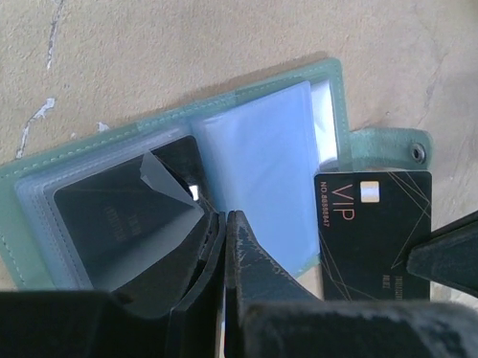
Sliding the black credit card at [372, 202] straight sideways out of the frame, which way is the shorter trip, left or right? right
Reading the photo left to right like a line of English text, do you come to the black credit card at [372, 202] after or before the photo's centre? after
